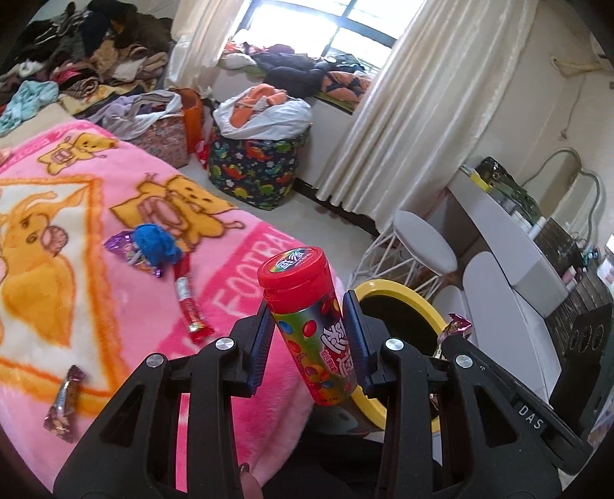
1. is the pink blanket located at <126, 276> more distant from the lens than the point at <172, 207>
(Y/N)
N
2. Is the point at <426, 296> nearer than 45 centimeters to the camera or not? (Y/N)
N
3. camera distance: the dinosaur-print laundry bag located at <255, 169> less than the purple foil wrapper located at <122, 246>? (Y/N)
N
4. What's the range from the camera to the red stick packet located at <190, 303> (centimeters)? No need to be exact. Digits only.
23
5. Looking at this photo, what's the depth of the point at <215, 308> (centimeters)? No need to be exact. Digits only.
26
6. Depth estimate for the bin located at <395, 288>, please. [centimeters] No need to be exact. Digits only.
39
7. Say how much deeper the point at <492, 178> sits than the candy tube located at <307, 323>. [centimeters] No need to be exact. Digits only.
90
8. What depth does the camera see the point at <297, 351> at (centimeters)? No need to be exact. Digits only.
10
